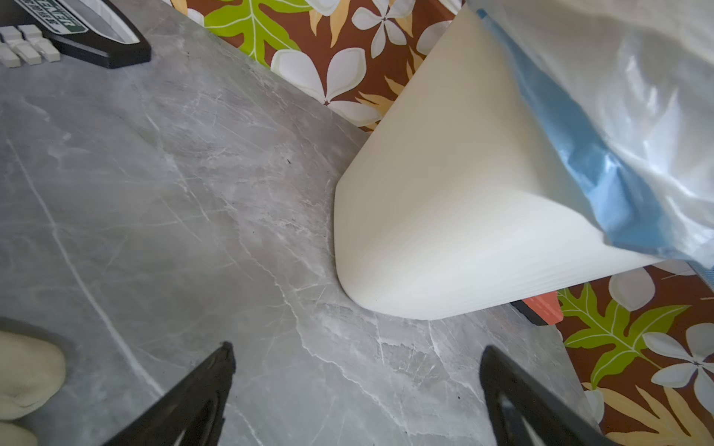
Say the depth of the surface at (606, 91). 10.0 cm
Say the depth of the surface at (375, 210). 24.4 cm
Say the depth of the surface at (645, 383). 52.4 cm
Say the depth of the surface at (415, 122). 21.9 cm
